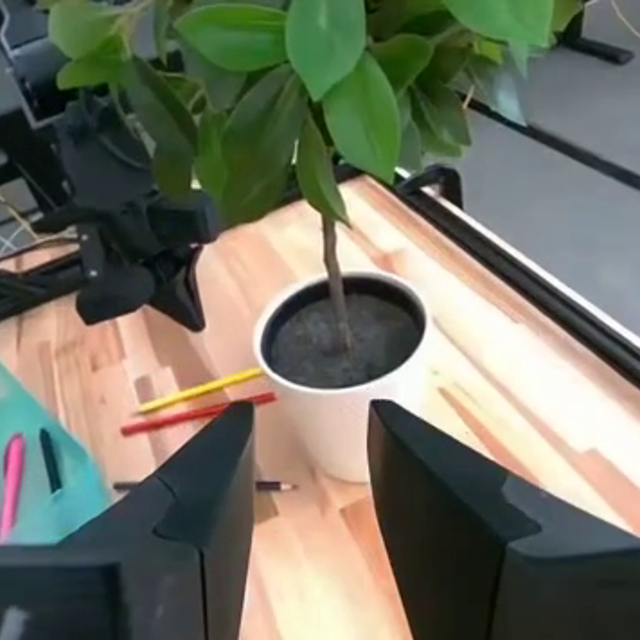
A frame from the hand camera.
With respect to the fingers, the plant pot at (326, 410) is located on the right.
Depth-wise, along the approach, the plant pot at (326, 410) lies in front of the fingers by 262 millimeters.
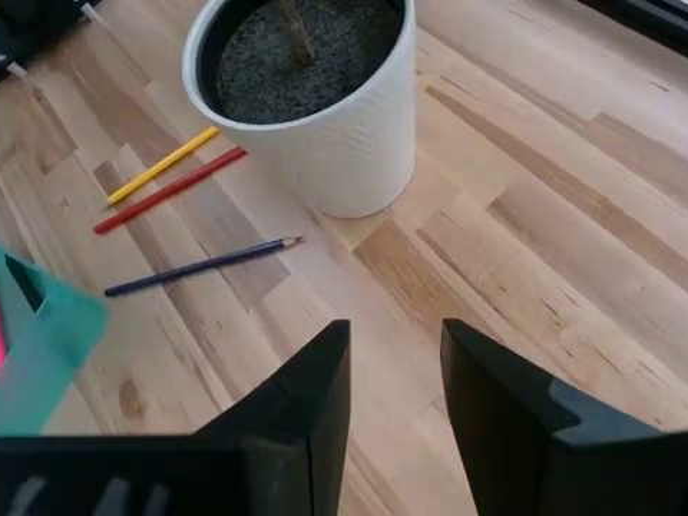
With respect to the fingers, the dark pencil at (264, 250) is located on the left.
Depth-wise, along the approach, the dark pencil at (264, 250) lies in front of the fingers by 247 millimeters.
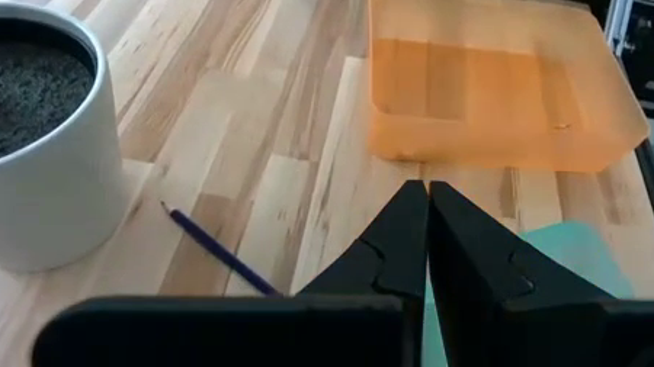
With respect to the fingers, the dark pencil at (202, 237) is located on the left.
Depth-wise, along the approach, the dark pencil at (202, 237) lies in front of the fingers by 203 millimeters.
